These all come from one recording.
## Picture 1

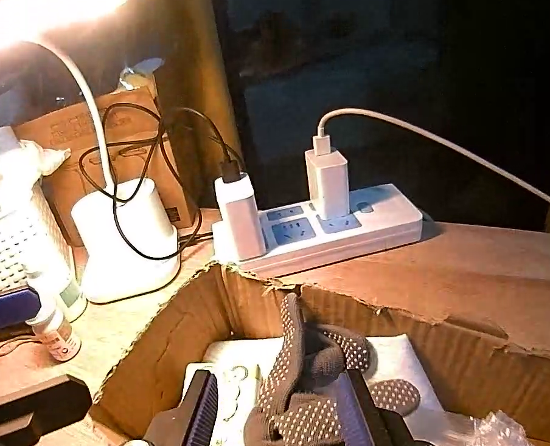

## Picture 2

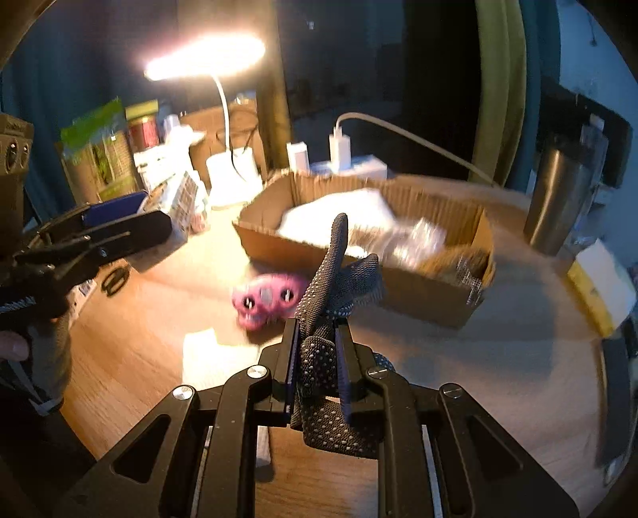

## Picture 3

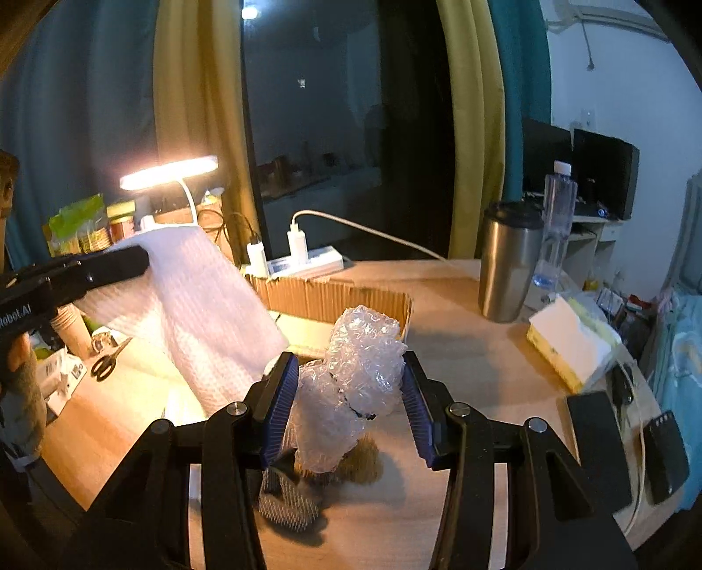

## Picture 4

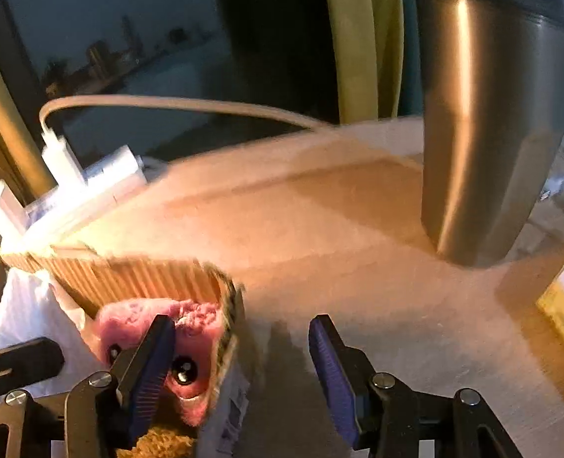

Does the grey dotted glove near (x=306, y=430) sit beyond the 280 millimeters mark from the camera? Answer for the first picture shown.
no

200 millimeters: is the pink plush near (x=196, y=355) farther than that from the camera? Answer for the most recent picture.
no

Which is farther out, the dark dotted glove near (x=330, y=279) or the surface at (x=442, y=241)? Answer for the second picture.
the surface at (x=442, y=241)

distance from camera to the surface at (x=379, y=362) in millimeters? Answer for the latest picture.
about 142 millimeters

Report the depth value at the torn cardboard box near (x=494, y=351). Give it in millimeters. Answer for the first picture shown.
about 153 millimeters

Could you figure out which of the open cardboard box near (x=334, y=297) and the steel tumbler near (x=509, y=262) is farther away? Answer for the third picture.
the open cardboard box

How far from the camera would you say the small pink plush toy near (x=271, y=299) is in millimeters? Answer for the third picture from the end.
about 221 millimeters

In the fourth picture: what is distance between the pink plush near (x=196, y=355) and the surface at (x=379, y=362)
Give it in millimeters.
about 92 millimeters

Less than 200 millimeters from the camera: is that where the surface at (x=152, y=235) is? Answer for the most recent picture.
no

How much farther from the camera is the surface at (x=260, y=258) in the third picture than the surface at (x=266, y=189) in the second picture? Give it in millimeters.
162 millimeters

